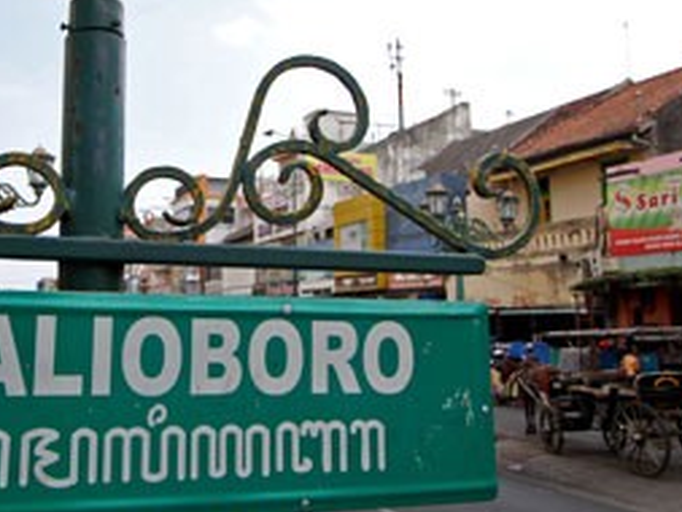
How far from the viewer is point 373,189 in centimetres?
170

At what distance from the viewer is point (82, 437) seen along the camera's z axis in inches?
51.0

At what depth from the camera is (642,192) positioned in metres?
18.1

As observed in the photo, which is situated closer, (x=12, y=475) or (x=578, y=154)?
(x=12, y=475)

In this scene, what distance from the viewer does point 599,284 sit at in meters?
17.1

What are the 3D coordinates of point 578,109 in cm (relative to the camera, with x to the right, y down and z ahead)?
(744, -473, 2563)

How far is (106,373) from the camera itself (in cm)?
131

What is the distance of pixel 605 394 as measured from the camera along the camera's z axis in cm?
1200

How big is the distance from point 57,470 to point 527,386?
13785mm

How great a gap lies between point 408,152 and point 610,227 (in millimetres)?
16015

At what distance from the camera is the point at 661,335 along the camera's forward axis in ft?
43.3

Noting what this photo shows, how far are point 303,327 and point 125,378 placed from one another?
12.9 inches

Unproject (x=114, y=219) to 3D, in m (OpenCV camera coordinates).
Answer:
(-0.42, -0.07, 1.46)

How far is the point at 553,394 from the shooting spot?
519 inches

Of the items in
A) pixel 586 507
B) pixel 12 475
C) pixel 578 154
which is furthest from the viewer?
pixel 578 154

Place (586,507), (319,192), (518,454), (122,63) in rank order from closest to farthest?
(122,63)
(319,192)
(586,507)
(518,454)

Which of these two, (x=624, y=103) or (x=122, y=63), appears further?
(x=624, y=103)

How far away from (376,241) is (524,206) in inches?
1046

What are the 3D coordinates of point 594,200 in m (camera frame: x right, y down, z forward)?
(6.38, -1.49, 20.89)

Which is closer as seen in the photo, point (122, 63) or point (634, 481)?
point (122, 63)

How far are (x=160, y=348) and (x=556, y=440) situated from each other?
41.3 feet

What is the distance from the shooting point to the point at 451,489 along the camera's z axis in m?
1.55

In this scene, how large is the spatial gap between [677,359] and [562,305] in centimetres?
743
